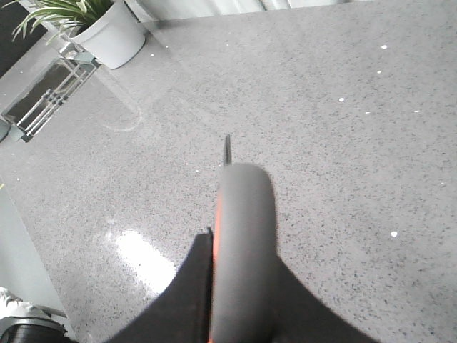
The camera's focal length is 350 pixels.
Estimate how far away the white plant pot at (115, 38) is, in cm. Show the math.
True size ~ 15.8 cm
Edges: (93, 54), (135, 20)
Apparent size = sqrt((135 - 93)**2 + (54 - 20)**2) = 54 px
Distance from the camera = focal length * true size / apparent size = 350 * 15.8 / 54 = 102.4 cm
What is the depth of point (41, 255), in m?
0.62
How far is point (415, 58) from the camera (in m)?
0.43
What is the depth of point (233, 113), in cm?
57.2
